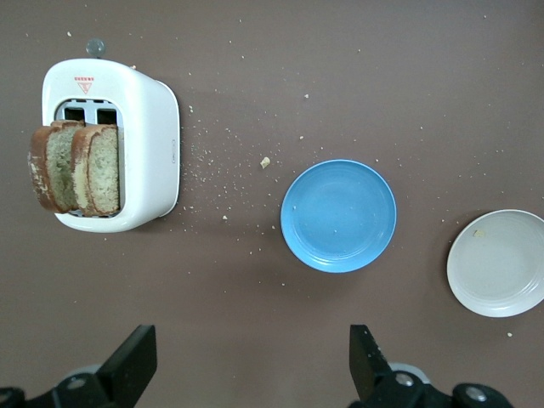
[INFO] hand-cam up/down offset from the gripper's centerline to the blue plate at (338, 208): 2.4 cm up
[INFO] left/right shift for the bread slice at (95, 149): 19.2 cm left
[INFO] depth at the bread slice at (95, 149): 36.9 cm
